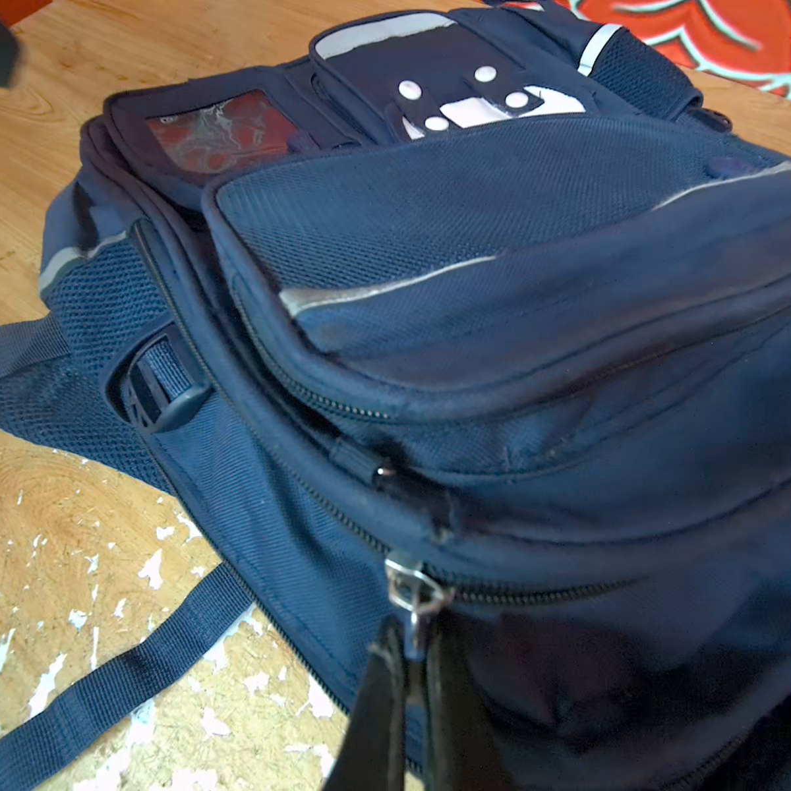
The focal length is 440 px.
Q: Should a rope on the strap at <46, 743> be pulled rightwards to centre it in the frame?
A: yes
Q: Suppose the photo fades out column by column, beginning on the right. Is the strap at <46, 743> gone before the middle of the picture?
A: no
